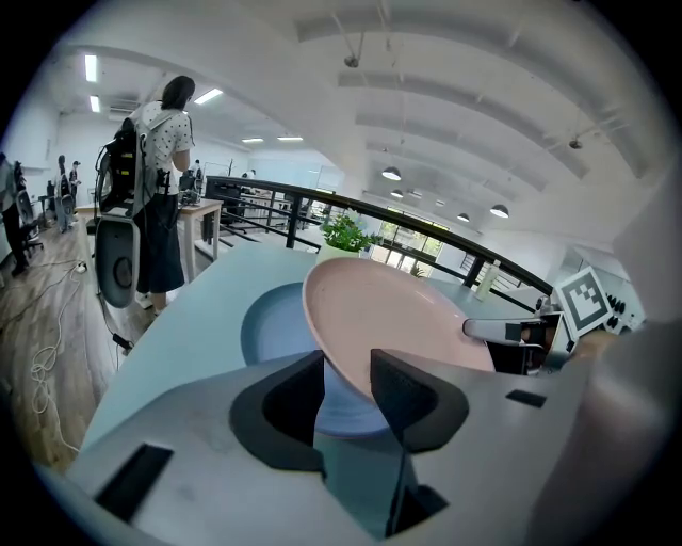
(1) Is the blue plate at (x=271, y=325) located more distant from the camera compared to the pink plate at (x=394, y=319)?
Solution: yes
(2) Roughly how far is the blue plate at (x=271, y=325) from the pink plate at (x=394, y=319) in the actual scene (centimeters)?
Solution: Just about 16 cm.
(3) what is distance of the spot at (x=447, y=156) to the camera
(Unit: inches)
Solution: Roughly 144 in from the viewpoint.
